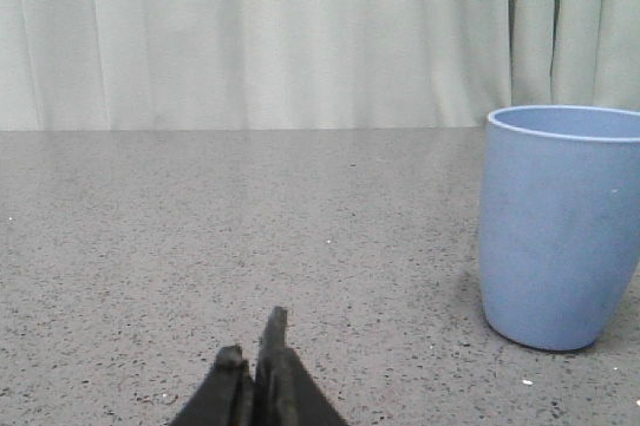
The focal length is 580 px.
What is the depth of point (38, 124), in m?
0.769
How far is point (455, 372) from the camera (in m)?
0.266
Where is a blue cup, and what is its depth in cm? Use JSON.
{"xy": [560, 200], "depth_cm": 24.1}
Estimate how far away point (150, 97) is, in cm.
75.1
